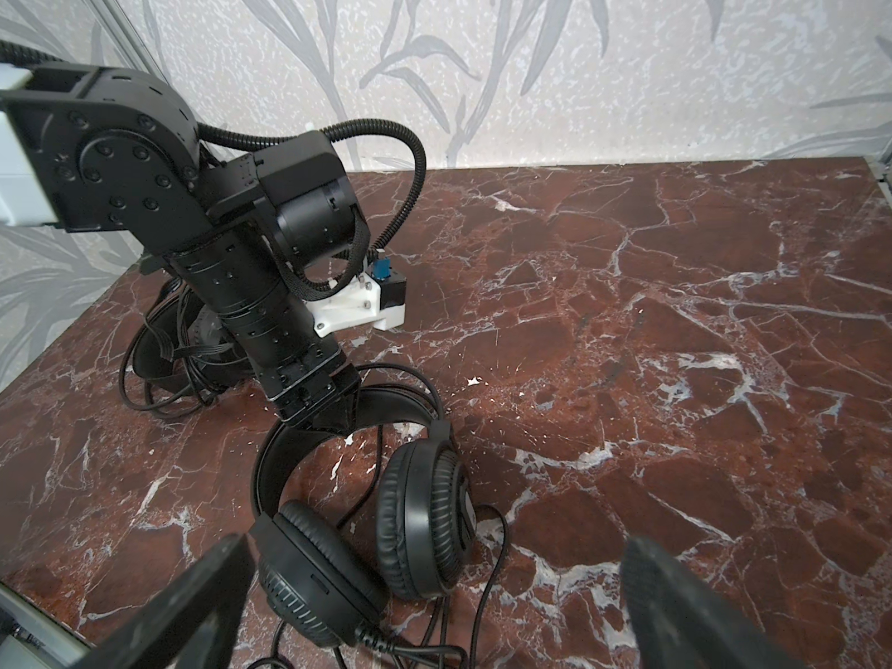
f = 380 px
- Depth reading at the big round earcup near <442, 493>? Answer in a sentence.
- The camera is separated from the big round earcup near <442, 493> by 25.0 centimeters.
- Up or down from the gripper's aim in the wrist cam: how far to the headphones near <327, 593>? Answer in a sentence.
- Seen from the wrist camera, the headphones near <327, 593> sit off the gripper axis vertically, at 15.4 centimeters down.
- is the big round earcup near <442, 493> left of the jaws
- no
- The headphones near <327, 593>: how far in front of the fingers, along the direction the hand points? Answer in a sentence.
- The approach-axis offset between the TCP and the headphones near <327, 593> is 8.3 centimeters.
- Could you work out how far sideways the hand has to go to line up with the headphones near <327, 593>? Answer in a sentence.
- The side offset from the fingertips to the headphones near <327, 593> works out to 6.3 centimeters left.
